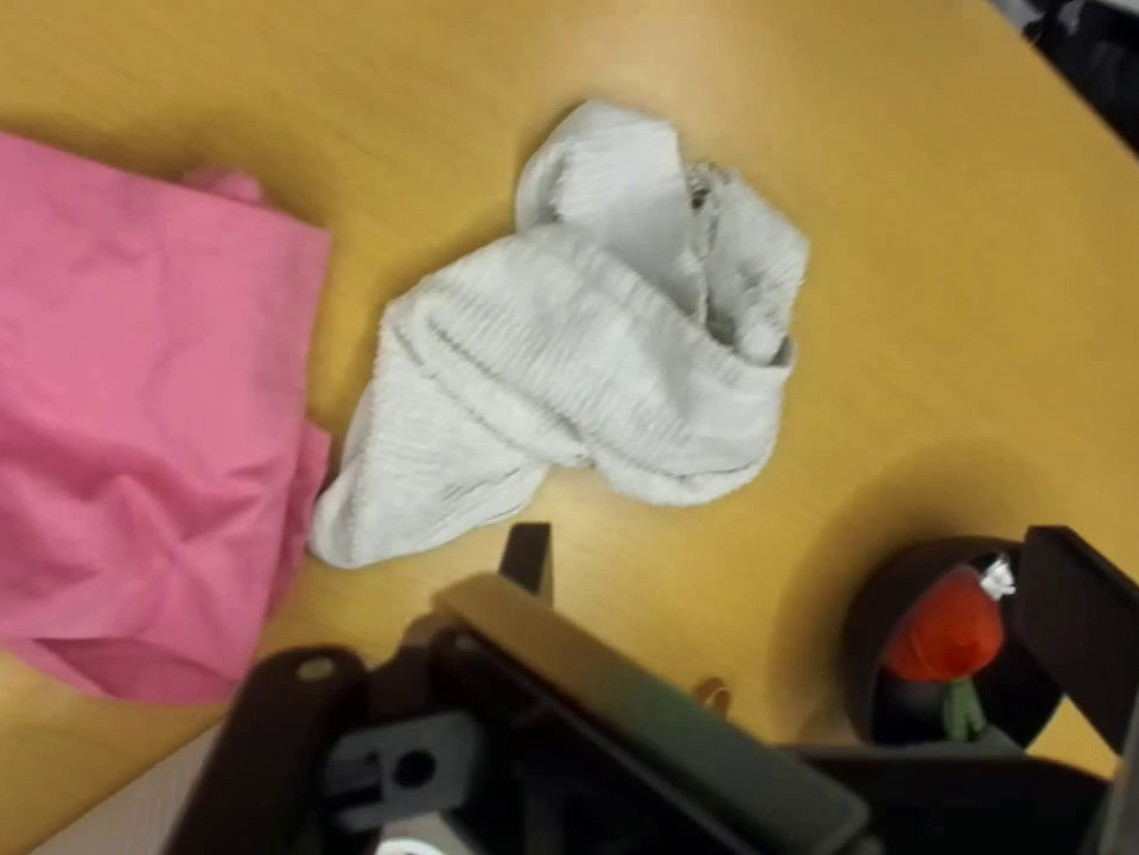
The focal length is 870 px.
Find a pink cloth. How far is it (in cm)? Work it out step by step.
Position in the image: (88, 369)
Edge pixels: (94, 163), (94, 696)
Size in the image = 696 - 163 = 533 px
Physical size ≈ 21.7 cm
Depth = focal length × physical size / size in the image = 870 × 21.7 / 533 = 35.4 cm
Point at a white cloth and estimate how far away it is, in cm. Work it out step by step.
Position in the image: (585, 356)
Edge pixels: (388, 305), (776, 439)
Size in the image = √((776 - 388)² + (439 - 305)²) = 410 px
Physical size ≈ 18.2 cm
Depth = focal length × physical size / size in the image = 870 × 18.2 / 410 = 38.6 cm
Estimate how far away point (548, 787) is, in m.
0.09
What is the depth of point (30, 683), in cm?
38.4
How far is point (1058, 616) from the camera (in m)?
0.15
